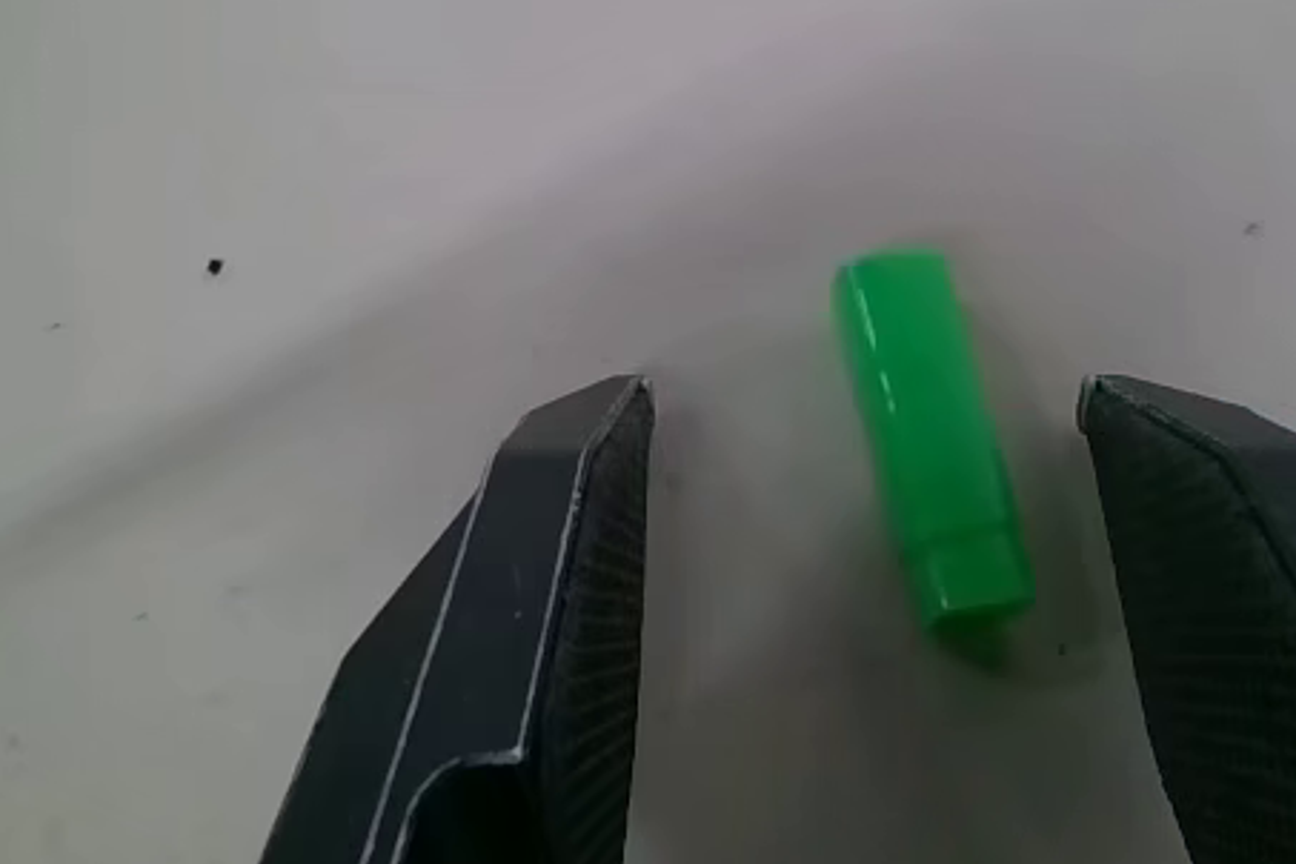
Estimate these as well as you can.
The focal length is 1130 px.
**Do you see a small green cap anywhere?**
yes

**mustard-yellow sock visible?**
no

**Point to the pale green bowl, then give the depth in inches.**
I can't see the pale green bowl here.

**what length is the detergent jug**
I'd need a view that shows the detergent jug, and this one doesn't.

